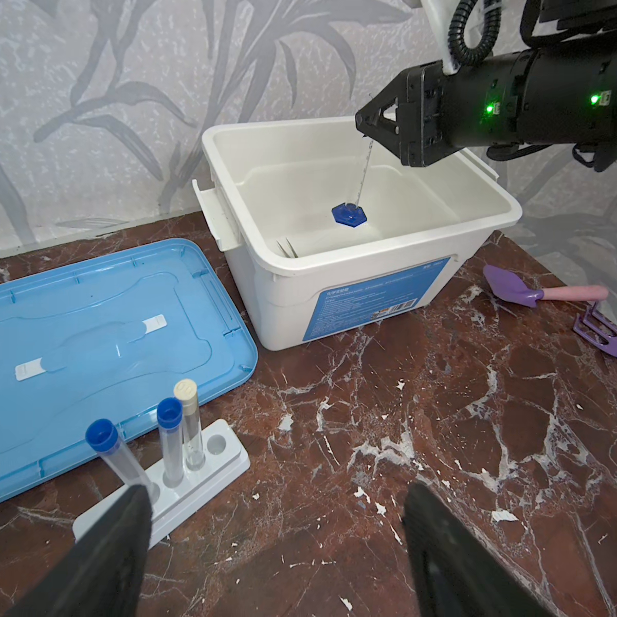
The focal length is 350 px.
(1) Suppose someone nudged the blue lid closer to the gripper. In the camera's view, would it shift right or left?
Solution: right
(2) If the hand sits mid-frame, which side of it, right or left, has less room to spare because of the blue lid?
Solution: left
